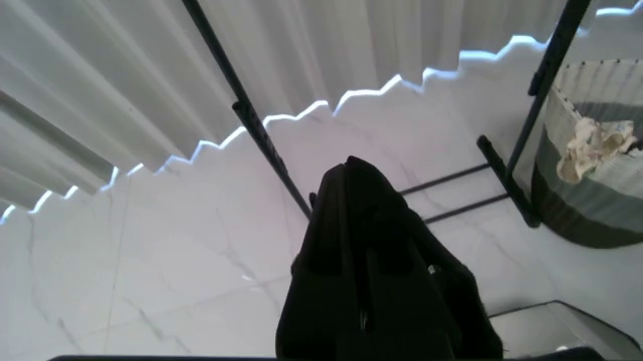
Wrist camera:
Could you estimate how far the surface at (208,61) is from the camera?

The depth is 1.26 m.

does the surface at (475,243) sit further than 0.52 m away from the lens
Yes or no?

yes

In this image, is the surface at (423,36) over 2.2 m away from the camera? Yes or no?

no

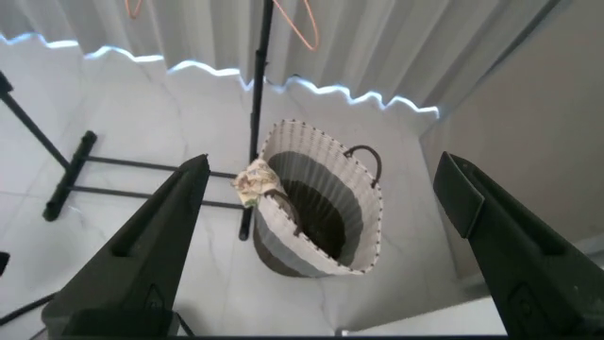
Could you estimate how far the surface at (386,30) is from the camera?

The depth is 1.31 m.

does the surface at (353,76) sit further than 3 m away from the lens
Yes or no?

no

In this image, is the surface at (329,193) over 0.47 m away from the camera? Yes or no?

yes

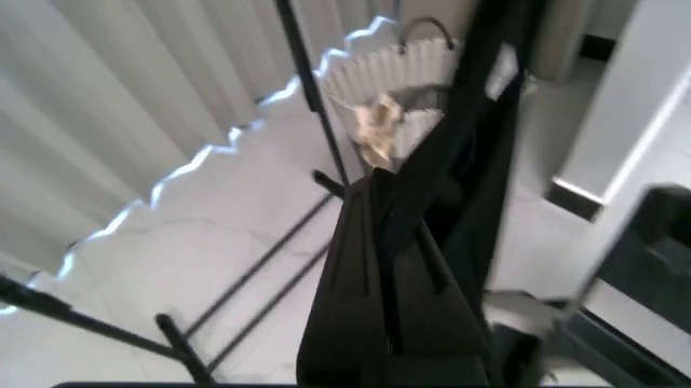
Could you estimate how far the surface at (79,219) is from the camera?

The depth is 1.25 m.

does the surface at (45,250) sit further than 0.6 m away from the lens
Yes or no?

yes

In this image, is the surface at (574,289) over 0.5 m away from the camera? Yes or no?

yes

